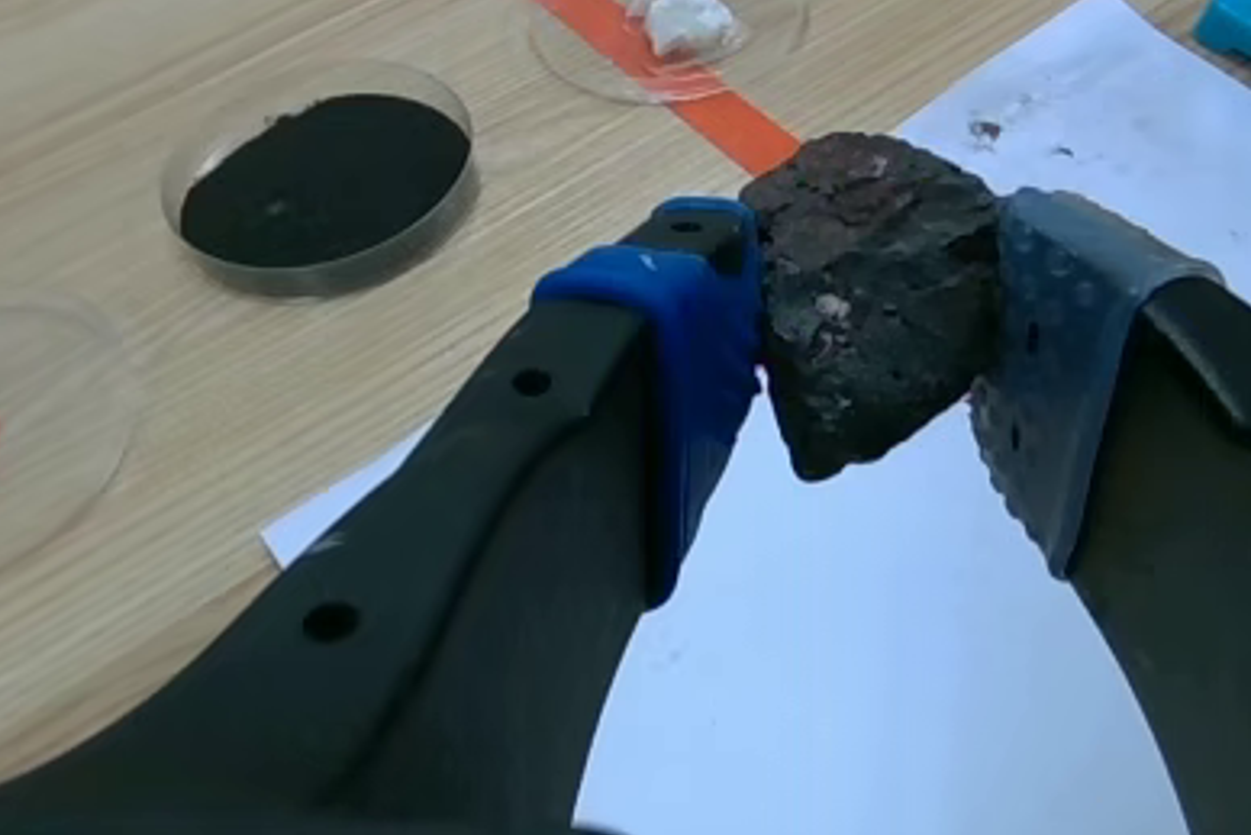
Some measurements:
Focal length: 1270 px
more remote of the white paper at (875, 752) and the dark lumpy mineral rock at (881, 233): white paper
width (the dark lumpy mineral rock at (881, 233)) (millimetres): 25
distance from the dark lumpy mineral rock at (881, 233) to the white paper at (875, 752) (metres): 0.159
